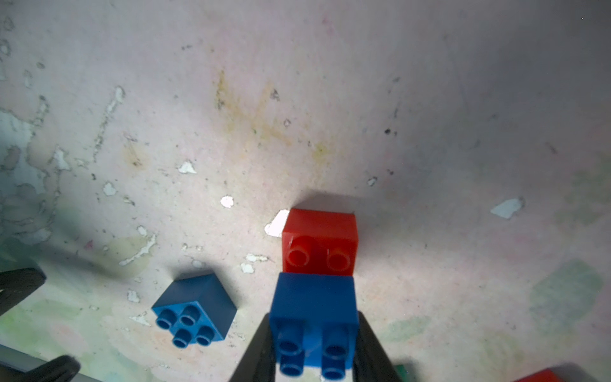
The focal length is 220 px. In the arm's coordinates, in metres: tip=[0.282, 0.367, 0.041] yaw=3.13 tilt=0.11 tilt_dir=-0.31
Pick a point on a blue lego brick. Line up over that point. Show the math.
Blue lego brick: at (314, 314)
Spot straight below the gripper: (309, 319)
Offset right in the image ≈ 0.004 m
Offset up in the image ≈ 0.019 m
Image right, in the arm's axes = (cos(yaw), sin(yaw)) = (cos(3.13), sin(3.13)) = (-1.000, 0.012)
Image up, in the arm's axes = (-sin(yaw), cos(yaw)) = (-0.012, -1.000)
Move = offset right · image right + offset up · image up = 0.004 · (-1.000, 0.012) + 0.019 · (-0.012, -1.000) = (-0.004, -0.019) m
New position = tip + move = (0.282, 0.367) + (-0.004, -0.019) = (0.278, 0.348) m
Distance to move = √((-0.004)² + (-0.019)²) = 0.019 m
Lined up already (within 0.02 m)? 0.019 < 0.02, so yes
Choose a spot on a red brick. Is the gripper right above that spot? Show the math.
Red brick: at (320, 241)
Spot straight below the gripper: (309, 319)
Offset right in the image ≈ 0.004 m
Offset up in the image ≈ 0.034 m
Image right, in the arm's axes = (cos(yaw), sin(yaw)) = (cos(3.13), sin(3.13)) = (-1.000, 0.012)
Image up, in the arm's axes = (-sin(yaw), cos(yaw)) = (-0.012, -1.000)
Move = offset right · image right + offset up · image up = 0.004 · (-1.000, 0.012) + 0.034 · (-0.012, -1.000) = (-0.004, -0.034) m
New position = tip + move = (0.282, 0.367) + (-0.004, -0.034) = (0.278, 0.333) m
Distance to move = √((-0.004)² + (-0.034)²) = 0.034 m
Lined up (within 0.02 m)? 0.034 ≥ 0.02, so no
